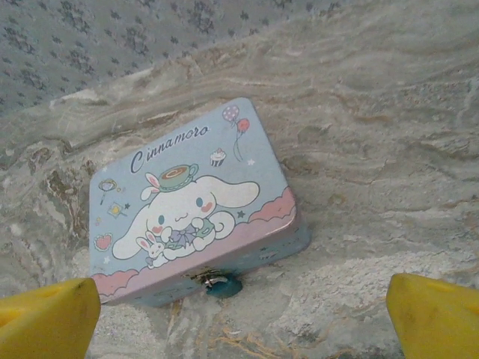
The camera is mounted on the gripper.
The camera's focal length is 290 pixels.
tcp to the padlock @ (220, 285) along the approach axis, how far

0.110 meters

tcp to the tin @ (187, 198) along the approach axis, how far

0.133 meters

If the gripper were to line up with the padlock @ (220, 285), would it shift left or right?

left

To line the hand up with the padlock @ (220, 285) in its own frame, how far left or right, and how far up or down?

left by 0.017 meters; down by 0.108 meters

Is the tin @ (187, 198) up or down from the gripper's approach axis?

down

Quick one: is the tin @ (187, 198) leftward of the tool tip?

yep

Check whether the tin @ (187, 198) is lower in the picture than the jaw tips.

nope

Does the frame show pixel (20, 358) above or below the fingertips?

below

